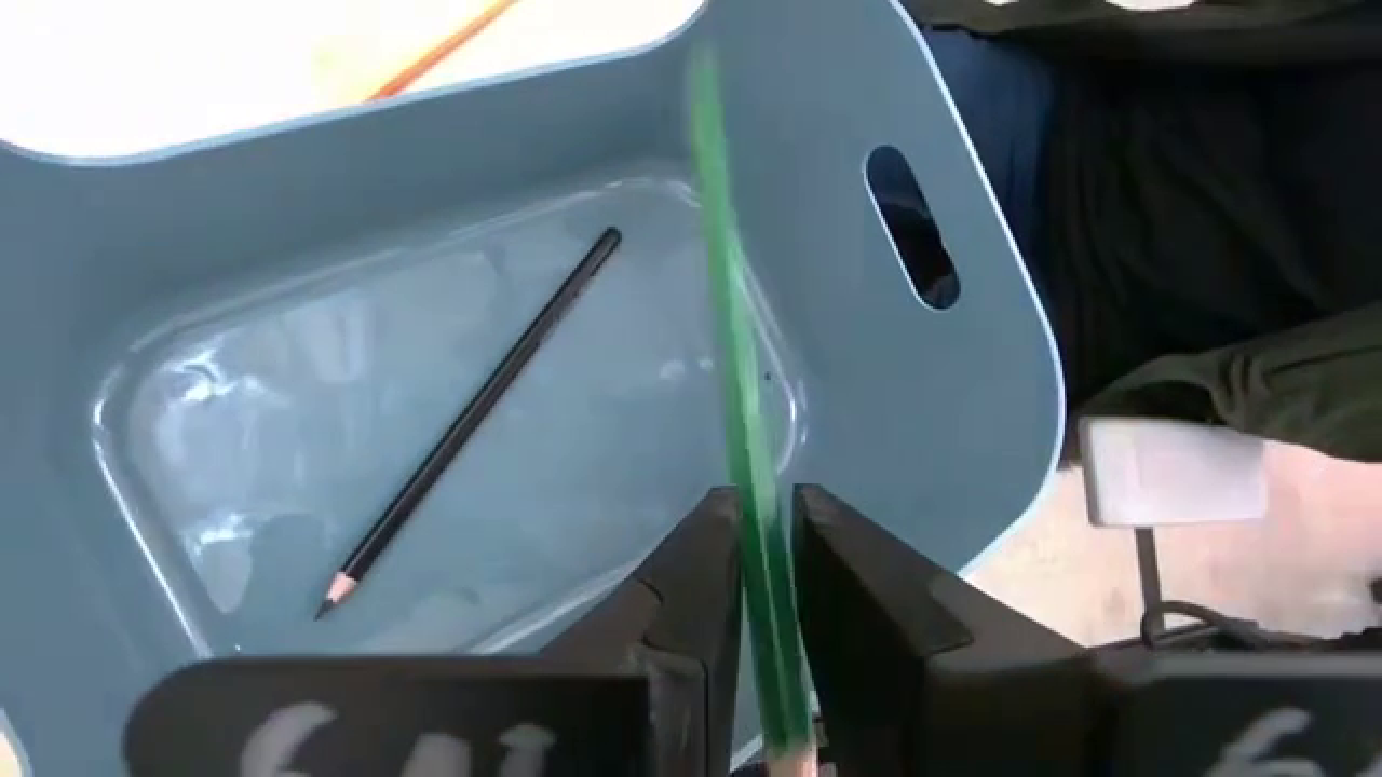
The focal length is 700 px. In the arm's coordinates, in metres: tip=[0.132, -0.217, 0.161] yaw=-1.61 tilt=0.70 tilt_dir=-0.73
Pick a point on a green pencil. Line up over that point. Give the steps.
Green pencil: pixel (774, 633)
Spot straight below the gripper: (510, 517)
Error right in the picture: about -0.007 m (measured parallel to the ground, though from here the point appears right of the landing spot)
Error up in the picture: about -0.015 m
Picture right, in the arm's axes = (cos(yaw), sin(yaw)) = (cos(-1.61), sin(-1.61)) = (-0.039, -0.999)
Picture up, in the arm's axes = (-sin(yaw), cos(yaw)) = (0.999, -0.039)
Move = error right * picture right + error up * picture up = -0.007 * (-0.039, -0.999) + (-0.015) * (0.999, -0.039) = (-0.015, 0.008) m
Goal = tip + move = (0.132, -0.217) + (-0.015, 0.008) = (0.117, -0.209) m
Length of the move = sqrt((-0.015)^2 + 0.008^2) = 0.017 m
Lined up already (within 0.02 m)? 0.017 < 0.02, so yes
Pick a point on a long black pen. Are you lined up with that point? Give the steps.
Long black pen: pixel (482, 402)
Spot straight below the gripper: (510, 517)
Error right in the picture: about -0.013 m
Error up in the picture: about 0.043 m
Picture right, in the arm's axes = (cos(yaw), sin(yaw)) = (cos(-1.61), sin(-1.61)) = (-0.039, -0.999)
Picture up, in the arm's axes = (-sin(yaw), cos(yaw)) = (0.999, -0.039)
Move = error right * picture right + error up * picture up = -0.013 * (-0.039, -0.999) + 0.043 * (0.999, -0.039) = (0.043, 0.011) m
Goal = tip + move = (0.132, -0.217) + (0.043, 0.011) = (0.175, -0.206) m
Length of the move = sqrt(0.043^2 + 0.011^2) = 0.044 m
Lined up (within 0.02 m)? 0.044 >= 0.02, so no
